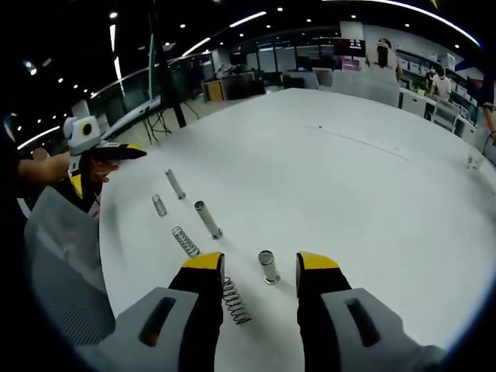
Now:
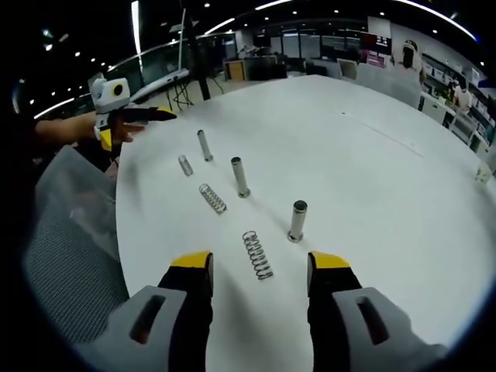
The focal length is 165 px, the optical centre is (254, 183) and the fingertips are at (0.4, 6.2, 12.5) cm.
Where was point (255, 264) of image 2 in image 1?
[232, 310]
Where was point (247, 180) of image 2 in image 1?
[216, 222]
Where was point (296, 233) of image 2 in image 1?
[271, 276]
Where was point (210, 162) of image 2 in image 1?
[183, 200]
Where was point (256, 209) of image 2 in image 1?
[230, 250]
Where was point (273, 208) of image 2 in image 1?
[247, 248]
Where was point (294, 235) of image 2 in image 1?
[270, 278]
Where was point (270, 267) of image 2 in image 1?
[247, 312]
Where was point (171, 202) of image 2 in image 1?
[148, 246]
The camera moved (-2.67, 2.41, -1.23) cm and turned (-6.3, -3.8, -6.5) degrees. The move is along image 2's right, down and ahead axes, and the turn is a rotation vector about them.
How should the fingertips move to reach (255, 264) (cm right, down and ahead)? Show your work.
Same point in image 1: (232, 310)
Lens distortion: too large to triangulate
Estimated depth ≈ 15.2 cm
Right of the camera ≈ 0.1 cm
Down from the camera ≈ 8.2 cm
From the fingertips = (right, down, depth) - fingertips = (0.1, 8.2, 15.2) - (0.4, 6.2, 12.5) = (-0.3, 2.0, 2.7) cm
Would the fingertips close on that exact spot? no
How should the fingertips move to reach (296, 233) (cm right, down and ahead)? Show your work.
Same point in image 1: (271, 276)
Lens distortion: too large to triangulate
Estimated depth ≈ 15.4 cm
Right of the camera ≈ 4.1 cm
Down from the camera ≈ 5.0 cm
From the fingertips = (right, down, depth) - fingertips = (4.1, 5.0, 15.4) - (0.4, 6.2, 12.5) = (3.7, -1.2, 2.9) cm
Would the fingertips close on that exact spot? no
